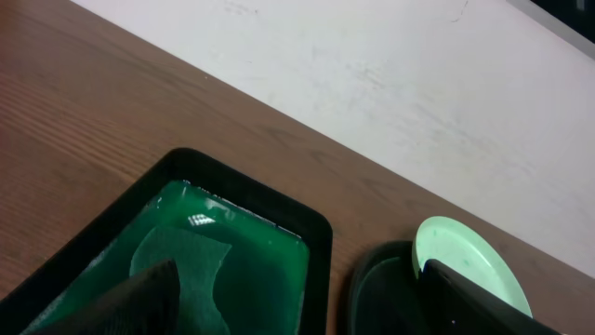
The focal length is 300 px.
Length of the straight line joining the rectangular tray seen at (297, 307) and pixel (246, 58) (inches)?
17.6 in.

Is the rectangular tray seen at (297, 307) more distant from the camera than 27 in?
No.

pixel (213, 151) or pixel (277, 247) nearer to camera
Pixel (277, 247).

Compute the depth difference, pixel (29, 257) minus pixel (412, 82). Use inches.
-13.7 in.

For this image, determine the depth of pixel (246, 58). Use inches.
22.1 in.

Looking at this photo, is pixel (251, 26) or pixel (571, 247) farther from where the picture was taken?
Pixel (571, 247).

